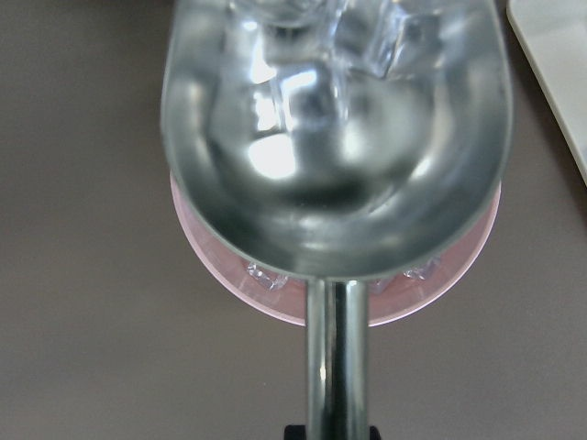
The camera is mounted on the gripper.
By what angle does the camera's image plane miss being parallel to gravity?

79 degrees

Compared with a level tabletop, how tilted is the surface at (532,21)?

1 degree

